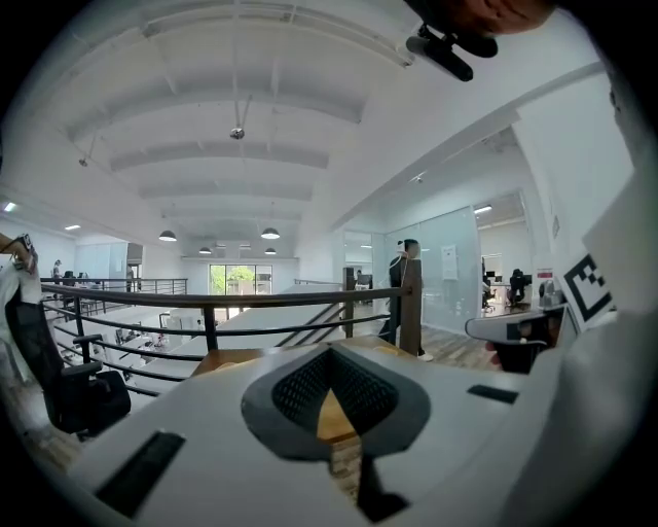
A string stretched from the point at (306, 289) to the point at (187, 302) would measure 2.00m.
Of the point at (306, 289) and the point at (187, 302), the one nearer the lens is the point at (187, 302).
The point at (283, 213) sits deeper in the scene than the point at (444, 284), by 2.70m.
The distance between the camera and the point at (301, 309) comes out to 2.59m.
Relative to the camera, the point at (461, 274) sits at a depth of 2.52m.
